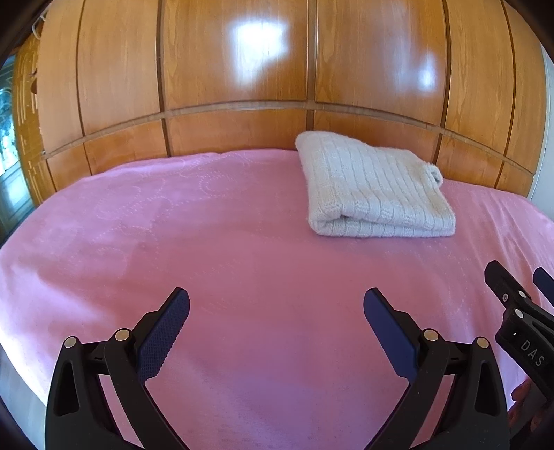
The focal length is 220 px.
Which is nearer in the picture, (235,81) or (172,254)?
(172,254)

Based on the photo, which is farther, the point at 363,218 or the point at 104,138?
the point at 104,138

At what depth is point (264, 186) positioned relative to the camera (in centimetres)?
35.9

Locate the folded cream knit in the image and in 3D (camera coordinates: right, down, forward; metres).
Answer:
(373, 188), at (0.123, -0.047, 0.252)

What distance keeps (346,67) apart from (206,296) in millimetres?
534

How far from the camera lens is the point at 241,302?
7.18 inches

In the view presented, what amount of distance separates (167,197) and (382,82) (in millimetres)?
544

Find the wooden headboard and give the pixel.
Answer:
[242,68]

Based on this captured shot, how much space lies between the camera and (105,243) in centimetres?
23.4

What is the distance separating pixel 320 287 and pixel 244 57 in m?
0.500

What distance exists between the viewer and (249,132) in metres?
0.498

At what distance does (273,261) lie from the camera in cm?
22.3

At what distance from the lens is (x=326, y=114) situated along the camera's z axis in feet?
1.517

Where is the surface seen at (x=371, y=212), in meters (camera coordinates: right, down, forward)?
(0.107, -0.015, 0.226)

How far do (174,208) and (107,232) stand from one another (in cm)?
11.8

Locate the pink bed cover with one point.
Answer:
(173, 242)

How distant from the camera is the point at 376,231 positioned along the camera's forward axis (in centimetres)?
24.5

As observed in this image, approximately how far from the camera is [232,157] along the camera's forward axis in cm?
47.4

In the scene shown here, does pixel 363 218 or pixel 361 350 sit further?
pixel 363 218

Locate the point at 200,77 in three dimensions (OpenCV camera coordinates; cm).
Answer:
(-18.5, -35.9, 40.7)
